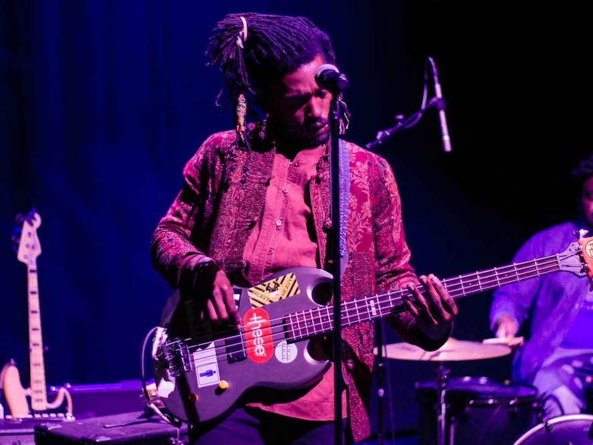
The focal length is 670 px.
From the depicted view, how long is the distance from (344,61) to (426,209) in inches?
63.0

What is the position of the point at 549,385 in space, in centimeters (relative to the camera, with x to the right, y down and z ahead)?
(181, 117, 477)

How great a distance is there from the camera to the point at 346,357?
239cm

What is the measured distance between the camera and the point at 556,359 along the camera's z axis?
193 inches

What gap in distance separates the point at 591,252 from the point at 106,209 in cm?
390

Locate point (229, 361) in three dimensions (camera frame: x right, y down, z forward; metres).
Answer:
(-0.24, 0.49, 2.33)

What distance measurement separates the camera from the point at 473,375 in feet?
21.3

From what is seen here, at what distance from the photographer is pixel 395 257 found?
2560mm

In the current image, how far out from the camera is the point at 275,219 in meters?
2.48

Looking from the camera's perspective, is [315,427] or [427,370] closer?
[315,427]

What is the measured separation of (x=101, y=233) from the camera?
540 centimetres

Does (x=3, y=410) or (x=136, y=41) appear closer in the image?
(x=3, y=410)

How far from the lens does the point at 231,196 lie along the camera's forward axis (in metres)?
2.50

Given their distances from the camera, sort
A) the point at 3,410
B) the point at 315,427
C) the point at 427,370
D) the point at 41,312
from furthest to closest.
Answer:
the point at 427,370 → the point at 41,312 → the point at 3,410 → the point at 315,427

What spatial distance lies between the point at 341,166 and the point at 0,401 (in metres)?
3.13

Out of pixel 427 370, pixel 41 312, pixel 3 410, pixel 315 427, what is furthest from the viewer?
pixel 427 370

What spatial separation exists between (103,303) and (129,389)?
3.53 ft

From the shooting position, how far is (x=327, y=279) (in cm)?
235

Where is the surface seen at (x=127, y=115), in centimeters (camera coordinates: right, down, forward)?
(-140, -88, 550)

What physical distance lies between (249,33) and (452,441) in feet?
9.66

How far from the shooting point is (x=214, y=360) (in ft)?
7.68

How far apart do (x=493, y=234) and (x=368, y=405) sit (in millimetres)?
4256
